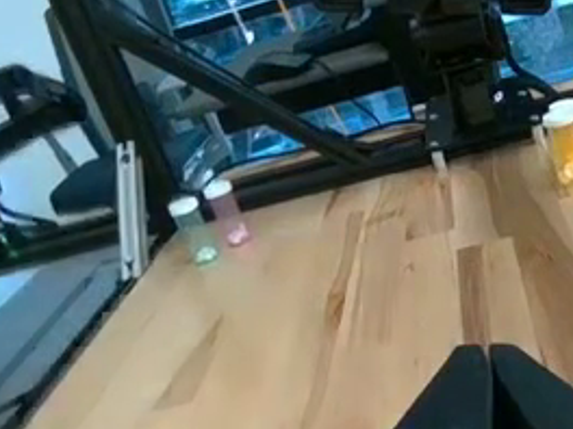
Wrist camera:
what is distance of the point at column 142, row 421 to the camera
18.6 inches
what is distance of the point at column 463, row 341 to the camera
16.5 inches
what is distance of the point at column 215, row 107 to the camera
33.0 inches
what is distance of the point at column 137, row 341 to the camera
23.1 inches
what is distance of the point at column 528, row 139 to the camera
27.5 inches
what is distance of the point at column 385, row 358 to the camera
17.1 inches
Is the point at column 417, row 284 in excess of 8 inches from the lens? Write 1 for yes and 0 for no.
1
